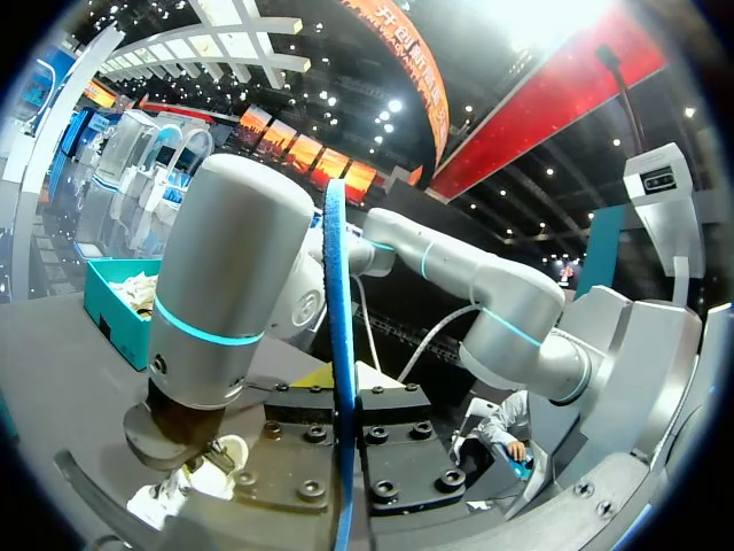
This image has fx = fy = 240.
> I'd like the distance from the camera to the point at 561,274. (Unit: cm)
552 cm
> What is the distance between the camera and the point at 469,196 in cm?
567 cm
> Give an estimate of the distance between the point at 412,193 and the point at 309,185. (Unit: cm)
418 cm
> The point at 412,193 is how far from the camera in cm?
228 cm
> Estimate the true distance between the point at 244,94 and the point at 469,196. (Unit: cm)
671 cm
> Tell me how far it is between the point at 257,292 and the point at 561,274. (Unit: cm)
826 cm
